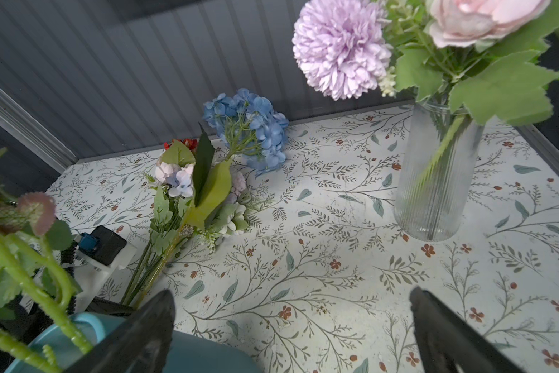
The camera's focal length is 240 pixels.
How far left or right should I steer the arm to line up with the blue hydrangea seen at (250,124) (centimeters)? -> Left: 7.0 cm.
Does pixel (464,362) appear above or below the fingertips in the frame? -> Below.
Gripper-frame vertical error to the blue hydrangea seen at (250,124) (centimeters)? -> Down: 3.7 cm.
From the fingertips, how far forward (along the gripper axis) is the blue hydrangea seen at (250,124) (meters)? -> Approx. 0.333 m.
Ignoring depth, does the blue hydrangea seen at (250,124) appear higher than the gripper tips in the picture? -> Yes.
